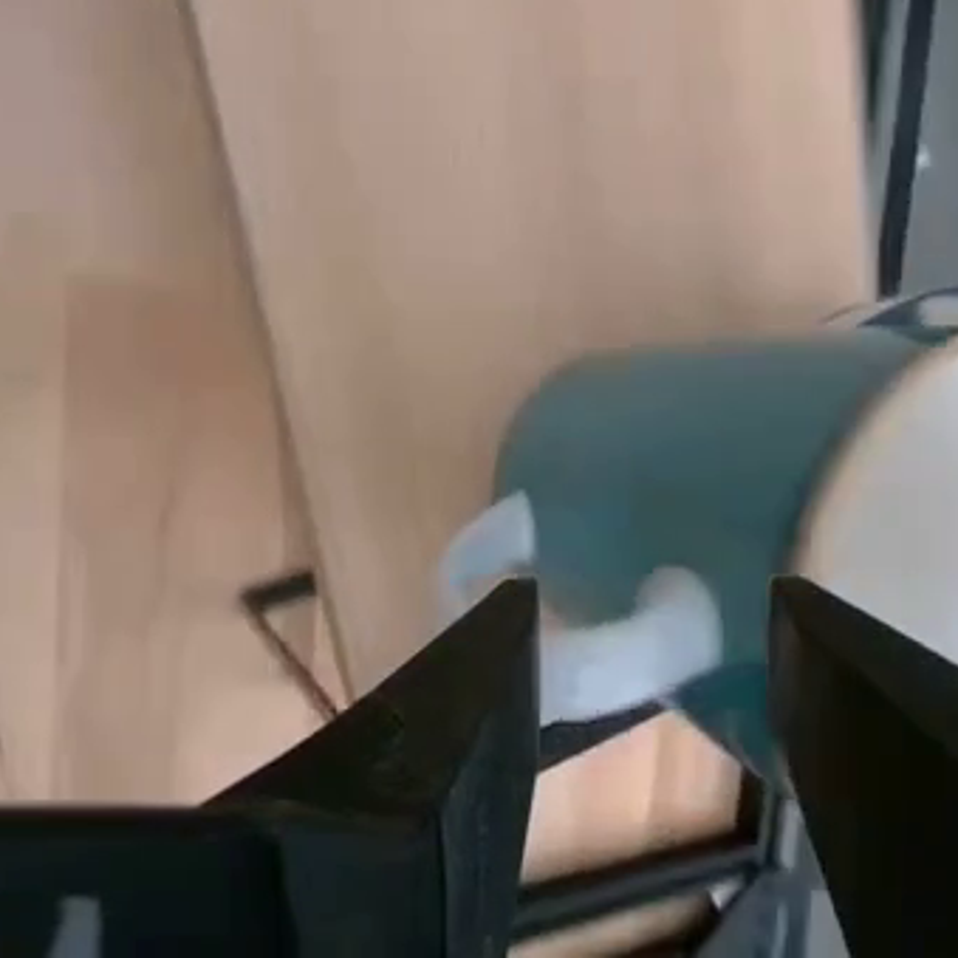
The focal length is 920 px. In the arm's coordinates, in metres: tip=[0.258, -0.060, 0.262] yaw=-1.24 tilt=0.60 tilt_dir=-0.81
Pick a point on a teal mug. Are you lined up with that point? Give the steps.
Teal mug: pixel (812, 507)
Where the gripper would land if lowered straight down: (332, 469)
Offset right in the picture ≈ 0.050 m
Offset up in the picture ≈ 0.004 m
Picture right, in the arm's axes = (cos(yaw), sin(yaw)) = (cos(-1.24), sin(-1.24)) = (0.325, -0.946)
Picture up, in the arm's axes = (-sin(yaw), cos(yaw)) = (0.946, 0.325)
Move = offset right × picture right + offset up × picture up = 0.050 × (0.325, -0.946) + 0.004 × (0.946, 0.325) = (0.020, -0.046) m
Target = tip + move = (0.258, -0.060) + (0.020, -0.046) = (0.278, -0.106) m
Length of the move = √(0.020² + (-0.046)²) = 0.050 m
Lined up (within 0.02 m)? 0.050 ≥ 0.02, so no
